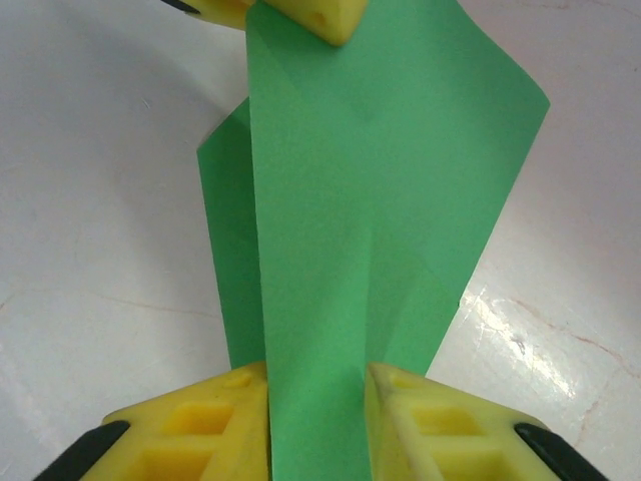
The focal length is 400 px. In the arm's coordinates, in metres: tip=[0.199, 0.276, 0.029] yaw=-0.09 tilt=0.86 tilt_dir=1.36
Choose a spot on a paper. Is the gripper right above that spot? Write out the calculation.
Paper: pixel (393, 137)
Where the gripper would land: (324, 381)
Error right in the picture ≈ 0.022 m
Error up in the picture ≈ 0.073 m
Picture right, in the arm's axes = (cos(yaw), sin(yaw)) = (cos(-0.09), sin(-0.09)) = (0.996, -0.090)
Picture up, in the arm's axes = (-sin(yaw), cos(yaw)) = (0.090, 0.996)
Move = error right × picture right + error up × picture up = 0.022 × (0.996, -0.090) + 0.073 × (0.090, 0.996) = (0.028, 0.071) m
New position = tip + move = (0.199, 0.276) + (0.028, 0.071) = (0.227, 0.347) m
Length of the move = √(0.028² + 0.071²) = 0.076 m
Lined up (within 0.02 m)? 0.076 ≥ 0.02, so no
